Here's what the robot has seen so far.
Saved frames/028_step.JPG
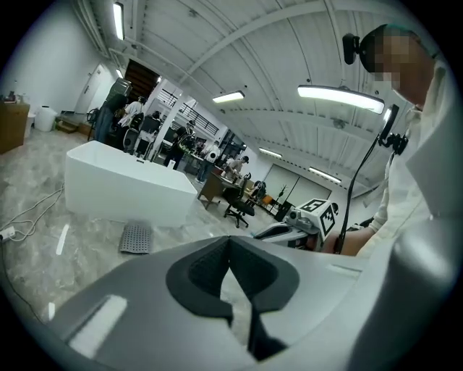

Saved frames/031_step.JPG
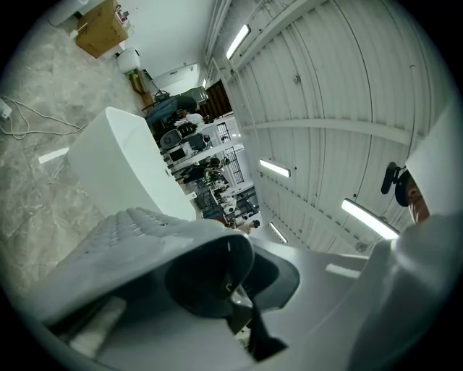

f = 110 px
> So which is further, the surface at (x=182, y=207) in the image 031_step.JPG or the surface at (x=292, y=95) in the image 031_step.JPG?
The surface at (x=292, y=95) in the image 031_step.JPG.
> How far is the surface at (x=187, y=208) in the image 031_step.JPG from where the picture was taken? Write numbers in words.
One hundred thirty-seven centimetres.
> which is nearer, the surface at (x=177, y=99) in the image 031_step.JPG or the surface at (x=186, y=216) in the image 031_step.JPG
The surface at (x=186, y=216) in the image 031_step.JPG.
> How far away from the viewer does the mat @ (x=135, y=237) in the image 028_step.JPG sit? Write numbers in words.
Eighty-five centimetres.
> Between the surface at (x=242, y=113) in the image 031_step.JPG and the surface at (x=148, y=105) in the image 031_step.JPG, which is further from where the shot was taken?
The surface at (x=242, y=113) in the image 031_step.JPG.
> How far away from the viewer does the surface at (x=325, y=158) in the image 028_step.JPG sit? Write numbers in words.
Two hundred eighty-two centimetres.
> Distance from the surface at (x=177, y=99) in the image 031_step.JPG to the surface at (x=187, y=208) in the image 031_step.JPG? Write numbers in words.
Two hundred fifty-nine centimetres.
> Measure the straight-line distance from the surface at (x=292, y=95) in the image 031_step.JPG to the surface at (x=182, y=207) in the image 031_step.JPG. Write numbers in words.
Two hundred fifty-five centimetres.
